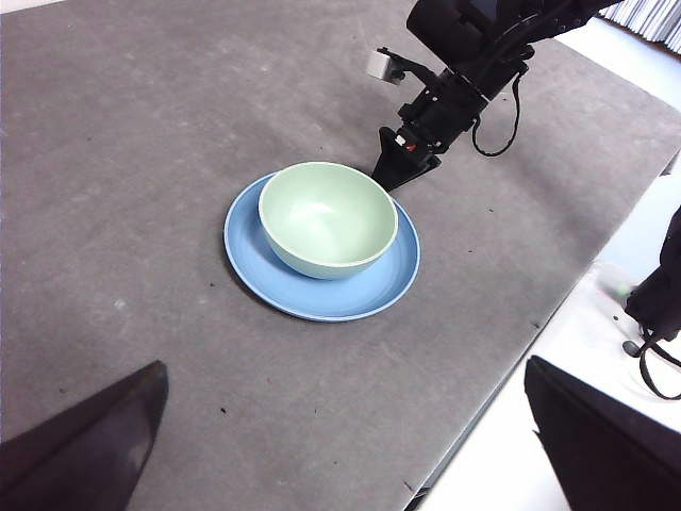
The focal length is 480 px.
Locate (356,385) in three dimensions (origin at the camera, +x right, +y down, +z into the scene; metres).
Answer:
(0.007, 0.114, 0.426)

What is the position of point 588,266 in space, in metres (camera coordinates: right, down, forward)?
(0.284, 0.012, 0.574)

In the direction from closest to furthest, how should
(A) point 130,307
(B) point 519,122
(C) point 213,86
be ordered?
(A) point 130,307
(C) point 213,86
(B) point 519,122

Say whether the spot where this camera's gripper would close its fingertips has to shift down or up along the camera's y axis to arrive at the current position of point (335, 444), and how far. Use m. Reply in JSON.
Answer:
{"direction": "down", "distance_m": 0.123}

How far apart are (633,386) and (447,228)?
0.814ft

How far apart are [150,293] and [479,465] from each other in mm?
324

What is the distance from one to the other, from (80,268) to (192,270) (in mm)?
96

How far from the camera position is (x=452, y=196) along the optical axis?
605 mm

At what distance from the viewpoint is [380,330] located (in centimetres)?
46.5

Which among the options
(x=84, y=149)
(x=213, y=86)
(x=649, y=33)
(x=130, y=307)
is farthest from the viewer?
(x=649, y=33)

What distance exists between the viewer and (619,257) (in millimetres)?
595

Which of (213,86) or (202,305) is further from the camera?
(213,86)

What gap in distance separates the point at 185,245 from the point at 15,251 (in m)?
0.146

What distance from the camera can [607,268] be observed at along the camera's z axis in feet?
1.890

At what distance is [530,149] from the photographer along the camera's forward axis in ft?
2.287

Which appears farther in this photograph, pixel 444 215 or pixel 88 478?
pixel 444 215

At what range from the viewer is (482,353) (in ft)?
1.550

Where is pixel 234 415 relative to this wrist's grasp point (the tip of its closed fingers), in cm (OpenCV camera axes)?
(-9.3, 9.9, 26.7)

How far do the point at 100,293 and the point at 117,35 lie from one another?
0.422m

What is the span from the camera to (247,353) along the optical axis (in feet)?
1.391

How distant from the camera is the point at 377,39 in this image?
2.636ft

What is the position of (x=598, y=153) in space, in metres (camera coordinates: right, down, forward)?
(0.373, -0.153, 0.725)

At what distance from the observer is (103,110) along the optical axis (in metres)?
0.574

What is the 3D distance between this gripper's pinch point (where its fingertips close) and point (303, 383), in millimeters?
307

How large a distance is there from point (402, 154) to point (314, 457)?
1.057ft

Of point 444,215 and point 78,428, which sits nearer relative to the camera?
point 78,428

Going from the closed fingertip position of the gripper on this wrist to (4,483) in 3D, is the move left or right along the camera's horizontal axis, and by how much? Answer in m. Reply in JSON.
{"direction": "left", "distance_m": 0.053}
